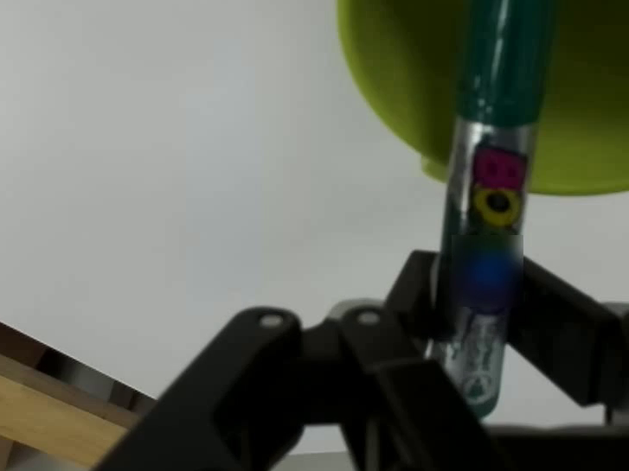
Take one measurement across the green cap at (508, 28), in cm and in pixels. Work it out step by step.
Actual size ≈ 1.6 cm
Edges: (469, 24), (551, 34)
Size in pixels = √((551 − 469)² + (34 − 24)²) = 83 px
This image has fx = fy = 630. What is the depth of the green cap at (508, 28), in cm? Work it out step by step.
Depth = focal length × actual size / size in pixels = 630 × 1.6 / 83 = 12.1 cm
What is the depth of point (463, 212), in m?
0.138
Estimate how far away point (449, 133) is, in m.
0.153
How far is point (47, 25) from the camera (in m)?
0.282
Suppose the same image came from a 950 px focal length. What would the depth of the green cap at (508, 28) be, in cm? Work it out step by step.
Depth = focal length × actual size / size in pixels = 950 × 1.6 / 83 = 18.3 cm
